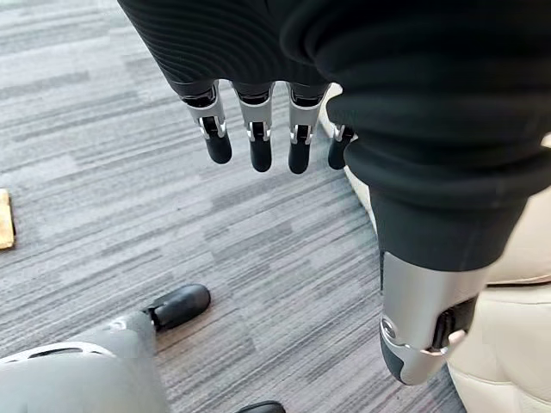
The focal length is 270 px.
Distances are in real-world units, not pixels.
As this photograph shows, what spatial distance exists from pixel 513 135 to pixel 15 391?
0.785 ft

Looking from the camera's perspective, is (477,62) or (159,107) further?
(159,107)

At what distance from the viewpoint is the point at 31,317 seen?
0.482 meters

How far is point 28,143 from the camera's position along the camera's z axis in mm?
542

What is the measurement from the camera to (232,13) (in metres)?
0.064

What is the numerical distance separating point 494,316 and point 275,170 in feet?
1.720

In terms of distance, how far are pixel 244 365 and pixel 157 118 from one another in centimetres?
58.4

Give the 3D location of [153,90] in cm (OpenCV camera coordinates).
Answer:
(-30.1, -31.0, 63.7)

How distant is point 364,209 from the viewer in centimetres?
72.4

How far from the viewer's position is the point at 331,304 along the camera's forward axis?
644mm

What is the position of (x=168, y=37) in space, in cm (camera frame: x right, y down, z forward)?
(-3.2, -5.3, 7.7)

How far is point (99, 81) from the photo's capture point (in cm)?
60.8

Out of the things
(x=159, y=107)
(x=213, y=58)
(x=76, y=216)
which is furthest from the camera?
(x=159, y=107)

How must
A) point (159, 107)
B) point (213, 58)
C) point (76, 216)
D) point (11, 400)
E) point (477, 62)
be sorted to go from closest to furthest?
point (477, 62) → point (213, 58) → point (11, 400) → point (76, 216) → point (159, 107)

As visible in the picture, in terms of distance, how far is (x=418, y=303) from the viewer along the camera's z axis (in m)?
0.068

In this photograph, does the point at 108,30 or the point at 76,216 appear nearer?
the point at 76,216

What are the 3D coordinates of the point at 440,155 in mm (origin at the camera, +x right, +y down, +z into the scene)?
(28, -12, 47)

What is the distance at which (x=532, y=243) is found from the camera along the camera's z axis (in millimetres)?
376

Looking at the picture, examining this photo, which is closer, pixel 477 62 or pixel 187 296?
pixel 477 62

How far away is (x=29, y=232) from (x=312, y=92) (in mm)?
627

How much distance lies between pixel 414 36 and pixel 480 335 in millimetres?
622

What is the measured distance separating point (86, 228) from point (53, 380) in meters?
0.456

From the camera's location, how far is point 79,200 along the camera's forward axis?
0.545 meters
